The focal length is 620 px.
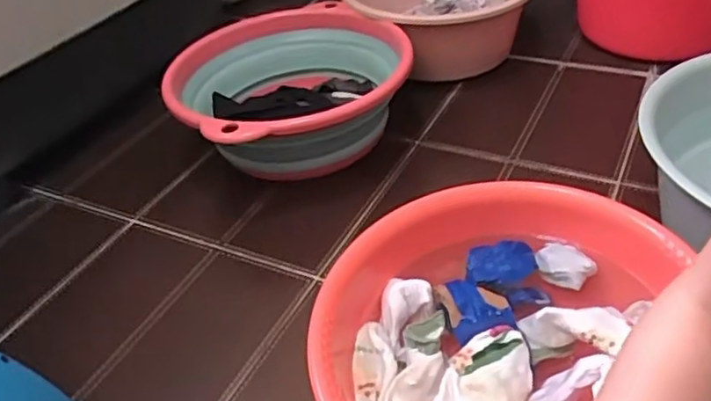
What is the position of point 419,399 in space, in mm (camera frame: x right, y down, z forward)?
(58, 176, 551)

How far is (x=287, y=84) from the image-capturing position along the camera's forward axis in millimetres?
1057

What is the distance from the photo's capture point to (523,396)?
0.535 meters

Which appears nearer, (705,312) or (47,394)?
(705,312)

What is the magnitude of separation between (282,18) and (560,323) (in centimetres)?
68.7

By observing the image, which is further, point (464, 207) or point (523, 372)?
point (464, 207)

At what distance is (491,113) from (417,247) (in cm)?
42.6

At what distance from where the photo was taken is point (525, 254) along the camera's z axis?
644 mm

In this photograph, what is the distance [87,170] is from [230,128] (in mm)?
349

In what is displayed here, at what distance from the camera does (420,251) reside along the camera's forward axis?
0.662 meters

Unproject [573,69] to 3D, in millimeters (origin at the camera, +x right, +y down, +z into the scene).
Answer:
(379, -227, 1045)

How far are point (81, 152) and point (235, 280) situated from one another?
0.343 m

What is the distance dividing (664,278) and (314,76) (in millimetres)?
671

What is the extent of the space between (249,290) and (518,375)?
0.439 m

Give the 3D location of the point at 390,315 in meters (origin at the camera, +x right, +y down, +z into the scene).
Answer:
(0.036, 0.113, 0.618)

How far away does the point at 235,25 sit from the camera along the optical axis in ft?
3.286

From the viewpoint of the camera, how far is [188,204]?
942mm

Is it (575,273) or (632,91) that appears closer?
(575,273)

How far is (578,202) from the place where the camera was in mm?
629

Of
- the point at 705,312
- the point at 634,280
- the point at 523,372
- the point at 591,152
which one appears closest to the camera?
the point at 705,312

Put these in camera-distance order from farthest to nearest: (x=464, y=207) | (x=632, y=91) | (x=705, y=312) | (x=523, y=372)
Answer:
(x=632, y=91)
(x=464, y=207)
(x=523, y=372)
(x=705, y=312)

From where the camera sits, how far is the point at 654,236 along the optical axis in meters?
0.576

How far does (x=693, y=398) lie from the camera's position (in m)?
0.326
